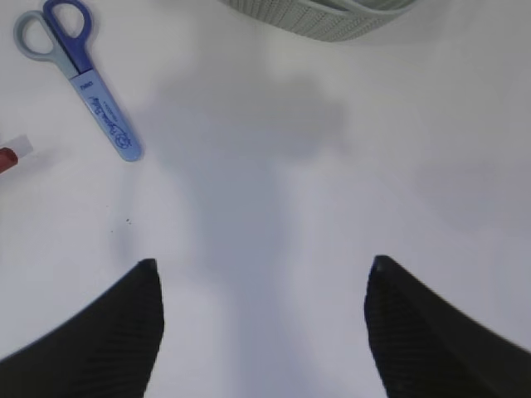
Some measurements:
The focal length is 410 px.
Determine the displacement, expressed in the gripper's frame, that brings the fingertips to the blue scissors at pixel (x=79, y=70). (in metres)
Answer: 0.124 left, then 0.026 up, then 0.196 forward
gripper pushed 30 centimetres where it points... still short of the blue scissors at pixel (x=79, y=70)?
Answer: no
